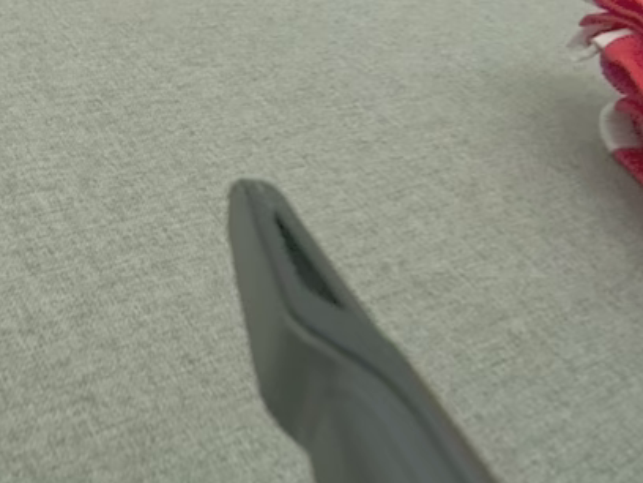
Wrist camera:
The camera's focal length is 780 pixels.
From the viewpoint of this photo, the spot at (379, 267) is 21.6 cm away.
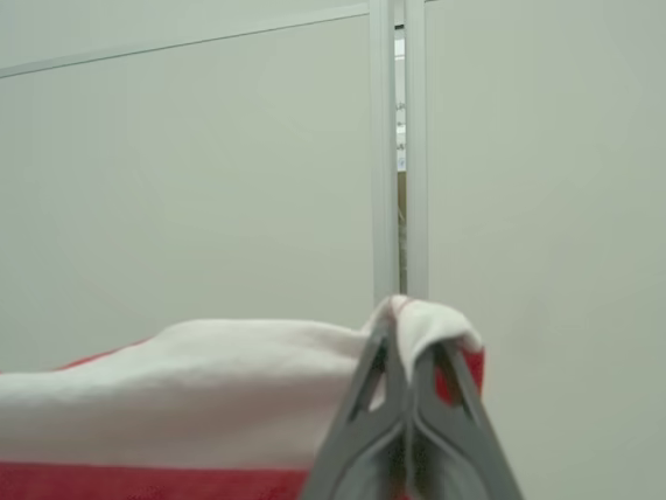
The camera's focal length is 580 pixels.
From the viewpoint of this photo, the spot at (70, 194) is 102.3 cm away.
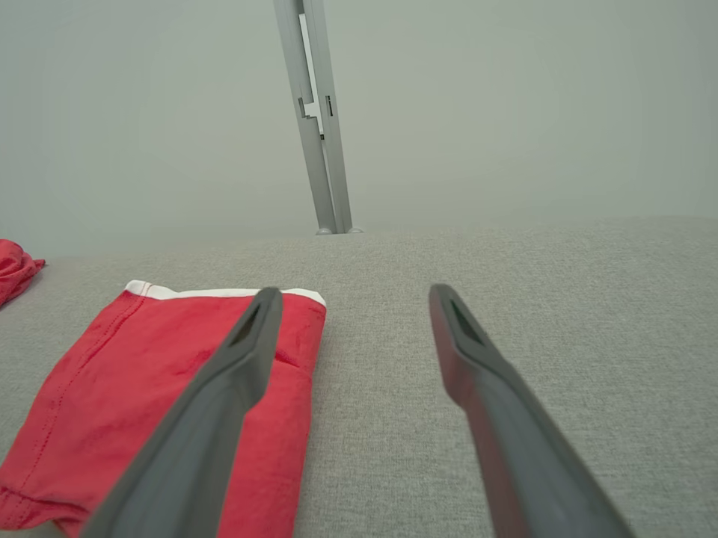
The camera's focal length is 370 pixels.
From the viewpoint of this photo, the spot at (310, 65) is 64.8 cm away.
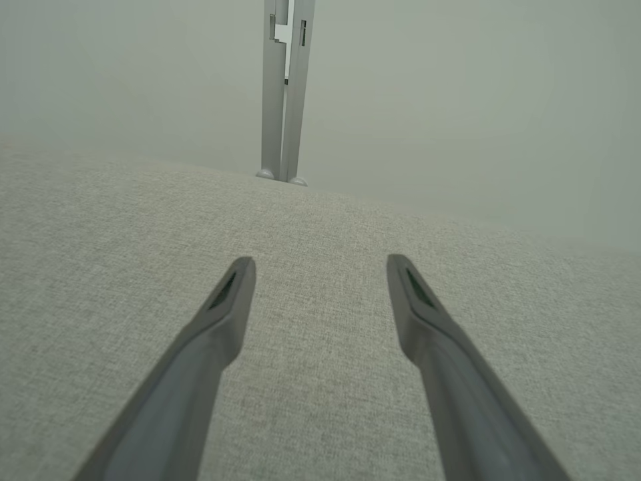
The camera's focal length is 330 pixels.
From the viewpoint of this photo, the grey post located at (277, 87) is 57.7 cm away.
